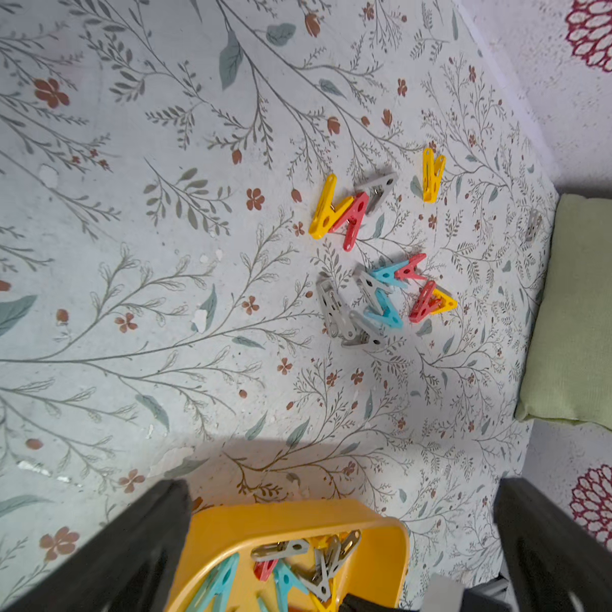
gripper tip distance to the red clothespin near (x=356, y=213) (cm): 26.5
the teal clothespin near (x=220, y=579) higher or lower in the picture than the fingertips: lower
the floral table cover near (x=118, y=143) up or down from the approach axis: up
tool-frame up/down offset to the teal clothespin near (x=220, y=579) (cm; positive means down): 20.9
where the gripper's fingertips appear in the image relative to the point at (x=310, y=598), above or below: above
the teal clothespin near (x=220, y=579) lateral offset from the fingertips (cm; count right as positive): -10.1
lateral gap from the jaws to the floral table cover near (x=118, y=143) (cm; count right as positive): -14.2
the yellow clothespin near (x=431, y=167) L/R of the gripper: right
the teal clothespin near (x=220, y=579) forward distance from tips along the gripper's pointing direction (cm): 8.3
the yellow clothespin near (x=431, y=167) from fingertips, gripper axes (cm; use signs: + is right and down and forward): (9.3, -4.2, 35.7)
